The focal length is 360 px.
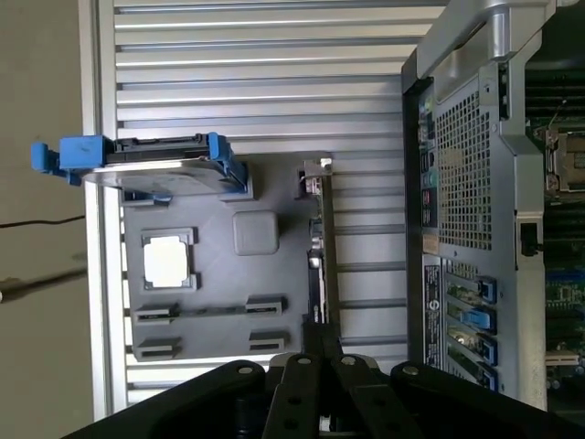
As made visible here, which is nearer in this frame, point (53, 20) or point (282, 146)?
point (282, 146)

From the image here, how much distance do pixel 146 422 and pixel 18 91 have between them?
1509mm

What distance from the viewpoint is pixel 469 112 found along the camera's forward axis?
10.33 inches

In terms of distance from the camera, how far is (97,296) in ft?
1.24

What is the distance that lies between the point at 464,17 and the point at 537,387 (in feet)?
0.77

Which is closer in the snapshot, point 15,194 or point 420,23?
point 420,23

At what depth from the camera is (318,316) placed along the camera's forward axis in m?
0.30

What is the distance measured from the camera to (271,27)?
376 mm

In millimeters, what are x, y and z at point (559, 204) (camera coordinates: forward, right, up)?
(357, 267, 19)

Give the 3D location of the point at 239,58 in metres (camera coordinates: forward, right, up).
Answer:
(0.377, -0.056, 0.172)

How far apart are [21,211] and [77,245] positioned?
241mm

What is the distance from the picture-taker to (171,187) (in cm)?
31.1

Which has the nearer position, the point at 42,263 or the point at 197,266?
the point at 197,266

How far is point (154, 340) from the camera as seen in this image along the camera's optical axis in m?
0.37

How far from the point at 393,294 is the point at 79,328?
1168 millimetres

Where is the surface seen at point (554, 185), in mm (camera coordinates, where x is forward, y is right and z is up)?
(356, 261, 38)

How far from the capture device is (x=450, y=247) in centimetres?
29.8

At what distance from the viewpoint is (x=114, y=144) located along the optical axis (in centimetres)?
22.5

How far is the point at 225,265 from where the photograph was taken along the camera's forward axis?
0.37 m

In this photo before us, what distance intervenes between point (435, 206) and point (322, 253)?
0.11 metres

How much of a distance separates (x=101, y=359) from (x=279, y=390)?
364mm
